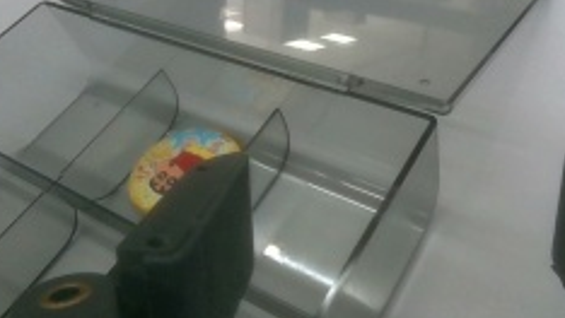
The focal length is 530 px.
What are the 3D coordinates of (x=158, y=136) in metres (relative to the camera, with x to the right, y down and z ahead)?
(-0.051, -0.010, 0.228)

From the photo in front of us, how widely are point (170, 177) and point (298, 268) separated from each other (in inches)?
2.39

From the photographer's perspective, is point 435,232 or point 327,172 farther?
point 327,172

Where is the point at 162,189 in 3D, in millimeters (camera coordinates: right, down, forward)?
(-42, 11, 199)

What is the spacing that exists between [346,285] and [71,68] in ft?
0.604

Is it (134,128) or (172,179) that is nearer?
(172,179)

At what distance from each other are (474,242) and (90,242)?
0.456 feet

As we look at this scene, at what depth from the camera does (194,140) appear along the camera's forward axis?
0.213m

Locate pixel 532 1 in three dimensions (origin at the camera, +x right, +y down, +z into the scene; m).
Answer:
(0.112, -0.071, 0.221)

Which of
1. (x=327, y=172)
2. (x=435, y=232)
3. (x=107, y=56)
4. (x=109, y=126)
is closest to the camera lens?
(x=435, y=232)

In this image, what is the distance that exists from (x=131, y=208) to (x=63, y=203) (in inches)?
1.31

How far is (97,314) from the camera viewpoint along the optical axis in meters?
0.066

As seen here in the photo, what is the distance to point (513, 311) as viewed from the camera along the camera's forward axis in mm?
149

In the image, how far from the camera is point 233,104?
0.211m

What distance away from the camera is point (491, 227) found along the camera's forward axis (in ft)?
0.545

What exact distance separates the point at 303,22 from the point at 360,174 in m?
0.098

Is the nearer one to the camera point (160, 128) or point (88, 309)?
point (88, 309)

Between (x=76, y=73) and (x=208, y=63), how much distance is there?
93mm

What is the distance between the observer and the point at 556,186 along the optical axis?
168 mm

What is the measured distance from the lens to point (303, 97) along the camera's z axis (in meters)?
0.175

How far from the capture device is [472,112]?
19.6cm

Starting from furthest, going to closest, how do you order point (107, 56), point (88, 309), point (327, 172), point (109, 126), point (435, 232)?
point (107, 56) → point (109, 126) → point (327, 172) → point (435, 232) → point (88, 309)

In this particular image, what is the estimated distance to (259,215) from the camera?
0.193 meters
